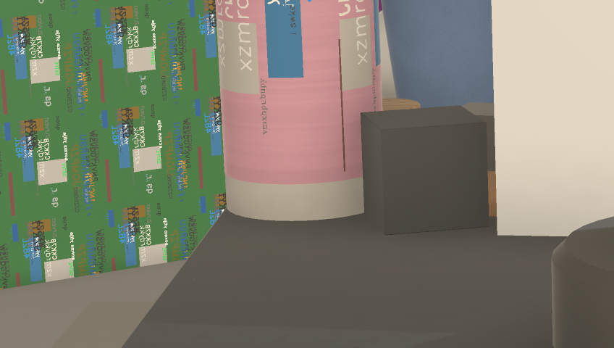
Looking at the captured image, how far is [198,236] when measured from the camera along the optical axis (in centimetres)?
466.3

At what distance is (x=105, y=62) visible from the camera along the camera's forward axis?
4.487m

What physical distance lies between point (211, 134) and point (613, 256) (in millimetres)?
4079

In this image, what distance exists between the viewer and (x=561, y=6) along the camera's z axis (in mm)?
729

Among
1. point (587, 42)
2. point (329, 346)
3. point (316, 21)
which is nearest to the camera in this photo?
point (329, 346)

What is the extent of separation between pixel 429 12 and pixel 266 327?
32.1cm

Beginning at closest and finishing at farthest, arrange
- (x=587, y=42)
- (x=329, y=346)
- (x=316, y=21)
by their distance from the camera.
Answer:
(x=329, y=346)
(x=587, y=42)
(x=316, y=21)

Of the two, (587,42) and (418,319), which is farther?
(587,42)

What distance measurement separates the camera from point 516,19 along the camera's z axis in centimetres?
73.5

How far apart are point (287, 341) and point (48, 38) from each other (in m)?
3.850

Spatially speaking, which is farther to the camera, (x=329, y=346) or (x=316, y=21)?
(x=316, y=21)

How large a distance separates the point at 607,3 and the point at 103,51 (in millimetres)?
3805

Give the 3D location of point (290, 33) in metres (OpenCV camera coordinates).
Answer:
(-0.006, -0.055, 0.777)

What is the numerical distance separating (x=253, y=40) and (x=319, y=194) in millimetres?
67

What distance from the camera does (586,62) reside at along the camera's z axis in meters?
0.731

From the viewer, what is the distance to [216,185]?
466.3 centimetres

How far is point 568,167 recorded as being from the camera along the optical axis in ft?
2.431

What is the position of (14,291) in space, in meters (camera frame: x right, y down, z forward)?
(-0.658, 0.264, 4.432)

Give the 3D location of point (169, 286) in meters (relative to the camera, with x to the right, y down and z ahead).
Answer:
(-0.049, 0.040, 0.700)

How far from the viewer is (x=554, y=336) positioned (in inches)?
23.24

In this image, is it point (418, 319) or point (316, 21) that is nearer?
point (418, 319)

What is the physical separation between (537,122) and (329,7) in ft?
0.319

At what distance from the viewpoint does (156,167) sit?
4.586m
